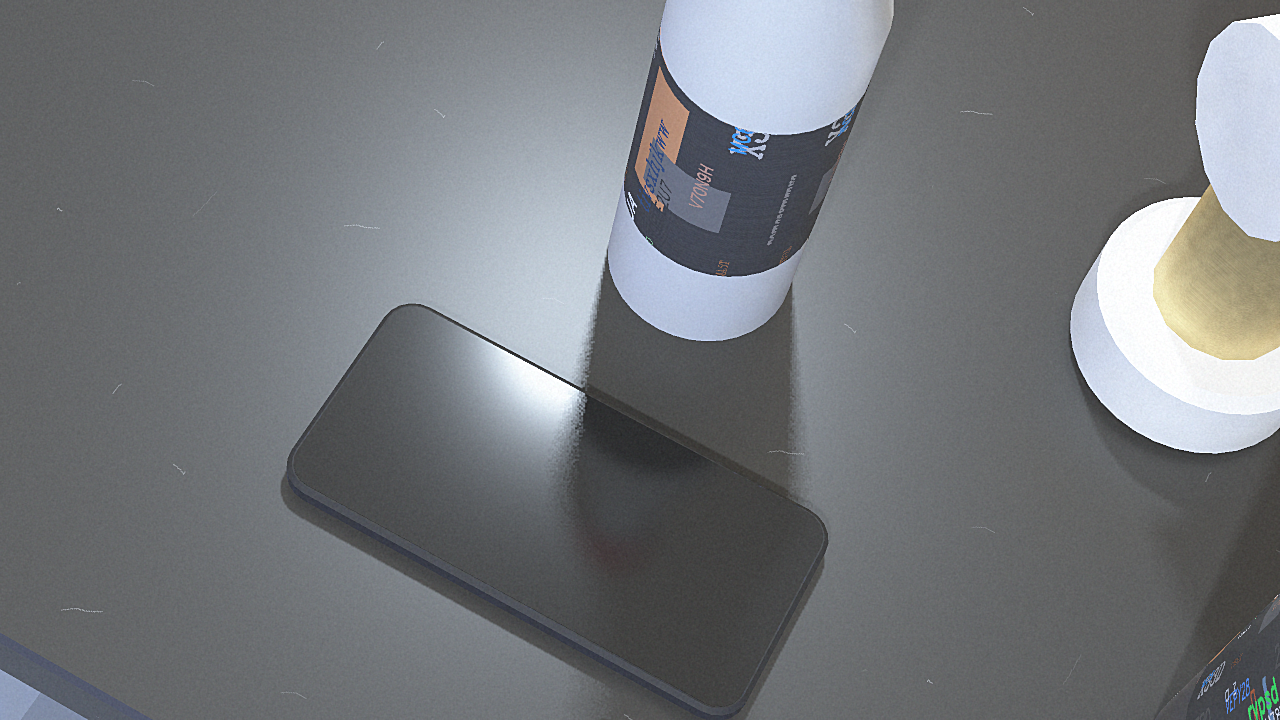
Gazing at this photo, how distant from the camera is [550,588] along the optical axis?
630 millimetres

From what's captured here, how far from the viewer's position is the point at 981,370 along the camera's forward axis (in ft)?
2.282

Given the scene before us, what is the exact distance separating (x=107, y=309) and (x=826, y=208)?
0.232 meters

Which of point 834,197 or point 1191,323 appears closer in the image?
point 1191,323

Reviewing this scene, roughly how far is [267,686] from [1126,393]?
27.6 centimetres

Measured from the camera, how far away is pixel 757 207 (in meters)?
0.619

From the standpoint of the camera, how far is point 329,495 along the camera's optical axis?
635 millimetres

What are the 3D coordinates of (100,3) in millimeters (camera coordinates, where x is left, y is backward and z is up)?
(177, -716, 117)

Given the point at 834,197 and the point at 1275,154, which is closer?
the point at 1275,154

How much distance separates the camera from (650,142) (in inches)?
24.48

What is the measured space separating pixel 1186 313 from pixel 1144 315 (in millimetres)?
15

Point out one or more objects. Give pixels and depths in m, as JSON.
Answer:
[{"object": "phone", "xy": [560, 509], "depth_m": 0.643}]

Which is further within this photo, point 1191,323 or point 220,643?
point 1191,323

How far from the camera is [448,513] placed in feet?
2.090

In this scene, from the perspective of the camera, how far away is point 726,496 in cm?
65.2

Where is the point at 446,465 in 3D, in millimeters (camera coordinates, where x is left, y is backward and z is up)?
(57, -644, -31)

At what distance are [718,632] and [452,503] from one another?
0.086 meters

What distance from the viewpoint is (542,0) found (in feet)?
2.434
